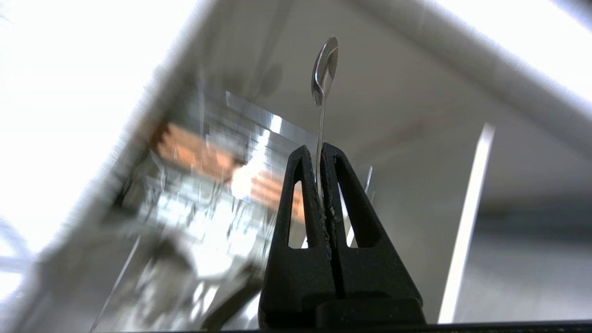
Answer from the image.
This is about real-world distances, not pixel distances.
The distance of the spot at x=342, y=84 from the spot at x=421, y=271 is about 0.295 m.
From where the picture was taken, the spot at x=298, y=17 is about 0.392 m away.
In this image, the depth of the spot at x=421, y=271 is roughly 0.374 m.
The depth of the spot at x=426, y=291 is 0.352 m.
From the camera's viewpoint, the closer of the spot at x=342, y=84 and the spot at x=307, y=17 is the spot at x=307, y=17.
